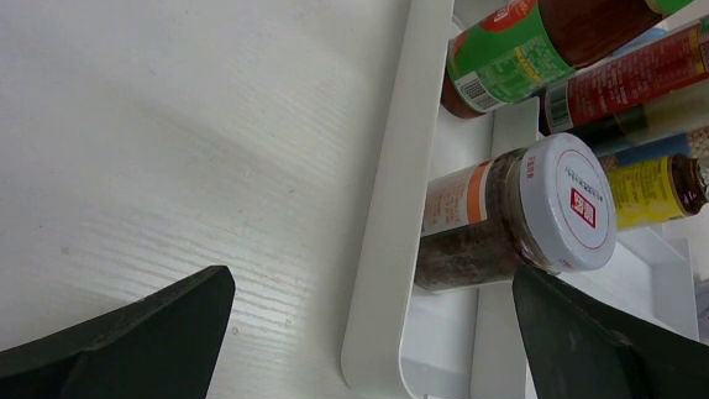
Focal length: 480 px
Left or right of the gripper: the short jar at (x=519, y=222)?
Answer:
With the gripper as reference, the short jar at (x=519, y=222) sits to the right.
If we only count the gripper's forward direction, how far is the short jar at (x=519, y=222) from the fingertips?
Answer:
Measured along the approach axis, the fingertips are short of the short jar at (x=519, y=222) by 44 millimeters.
